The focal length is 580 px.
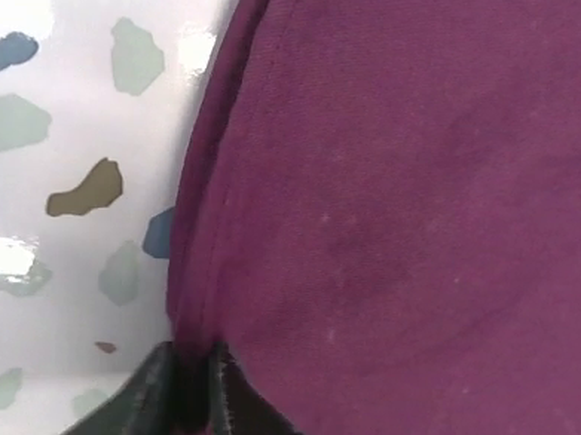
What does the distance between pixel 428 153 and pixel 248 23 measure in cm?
5.4

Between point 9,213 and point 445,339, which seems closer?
point 9,213

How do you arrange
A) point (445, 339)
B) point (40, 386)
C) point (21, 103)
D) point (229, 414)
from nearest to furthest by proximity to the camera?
point (229, 414)
point (21, 103)
point (40, 386)
point (445, 339)

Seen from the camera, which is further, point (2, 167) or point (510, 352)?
point (510, 352)

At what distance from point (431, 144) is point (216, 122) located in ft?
0.174

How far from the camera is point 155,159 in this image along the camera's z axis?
0.433 feet

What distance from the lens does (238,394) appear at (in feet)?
0.336

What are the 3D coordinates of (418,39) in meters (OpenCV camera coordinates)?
(0.029, -0.040, 0.137)

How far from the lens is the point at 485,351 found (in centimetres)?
17.0

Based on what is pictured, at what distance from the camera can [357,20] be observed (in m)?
0.133

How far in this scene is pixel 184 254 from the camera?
0.442 ft

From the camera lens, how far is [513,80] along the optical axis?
0.480 ft

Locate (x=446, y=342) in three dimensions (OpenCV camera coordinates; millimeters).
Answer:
(43, 35, 165)

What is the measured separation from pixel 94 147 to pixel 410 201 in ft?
0.255

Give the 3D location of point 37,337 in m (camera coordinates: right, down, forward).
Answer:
(-0.063, 0.030, 0.137)

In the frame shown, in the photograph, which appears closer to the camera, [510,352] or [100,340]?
[100,340]

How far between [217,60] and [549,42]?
0.079 meters

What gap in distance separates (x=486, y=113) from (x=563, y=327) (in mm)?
71

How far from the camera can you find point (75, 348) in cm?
14.0

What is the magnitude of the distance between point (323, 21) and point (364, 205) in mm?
44

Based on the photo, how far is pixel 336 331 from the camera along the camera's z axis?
0.508 ft

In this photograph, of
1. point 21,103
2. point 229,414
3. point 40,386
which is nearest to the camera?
point 229,414

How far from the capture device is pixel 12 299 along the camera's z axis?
0.132 metres
